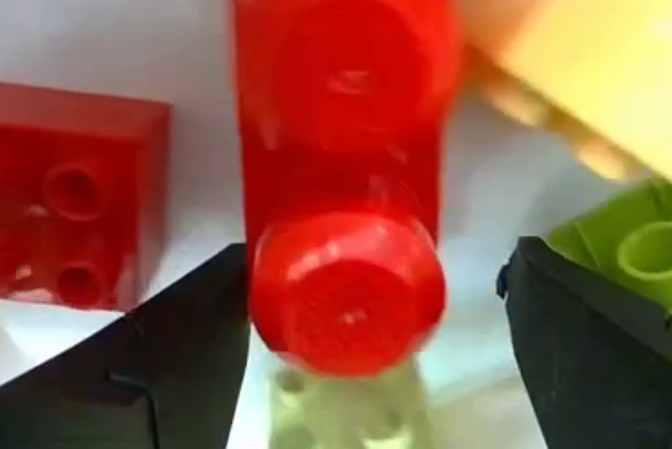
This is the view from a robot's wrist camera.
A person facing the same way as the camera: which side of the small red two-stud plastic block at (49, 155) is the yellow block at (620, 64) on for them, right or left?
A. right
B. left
A.
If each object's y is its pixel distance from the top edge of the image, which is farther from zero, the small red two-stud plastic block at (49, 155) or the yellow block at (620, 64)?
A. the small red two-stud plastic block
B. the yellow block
A.
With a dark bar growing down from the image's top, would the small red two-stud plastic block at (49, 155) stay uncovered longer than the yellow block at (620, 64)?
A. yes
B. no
A.
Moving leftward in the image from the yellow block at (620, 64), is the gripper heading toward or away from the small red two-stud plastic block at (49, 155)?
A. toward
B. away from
A.
